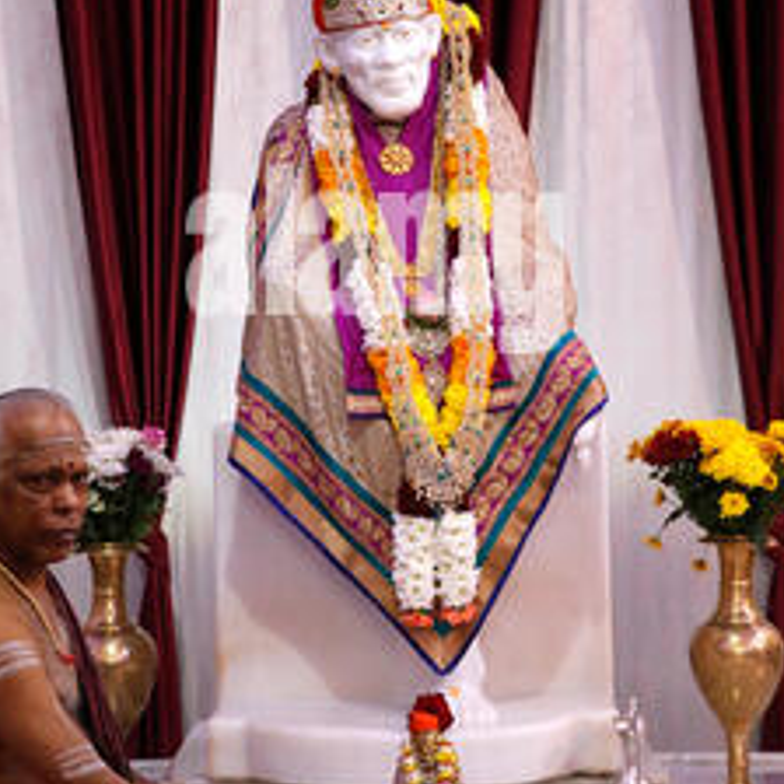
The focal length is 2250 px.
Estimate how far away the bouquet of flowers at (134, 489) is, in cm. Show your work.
Opposite edges: (126, 426), (126, 548)
Actual size ≈ 33.7 cm
Size in pixels = 548 - 426 = 122 px
Distance from the camera = focal length · actual size / size in pixels = 2250 · 33.7 / 122 = 621.5 cm
